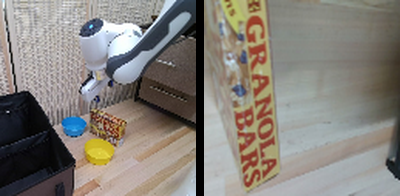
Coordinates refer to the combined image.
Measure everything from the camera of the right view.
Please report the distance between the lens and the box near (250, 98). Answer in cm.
17.0cm.
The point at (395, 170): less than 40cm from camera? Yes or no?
No.
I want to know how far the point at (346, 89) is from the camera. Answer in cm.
40.0cm.
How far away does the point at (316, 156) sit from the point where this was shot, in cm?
40.3cm.
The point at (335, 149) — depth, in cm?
42.5cm.
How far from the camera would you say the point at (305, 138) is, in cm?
37.9cm.
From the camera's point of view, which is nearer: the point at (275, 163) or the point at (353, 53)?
The point at (275, 163).
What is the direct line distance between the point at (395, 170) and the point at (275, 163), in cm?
41.5cm.
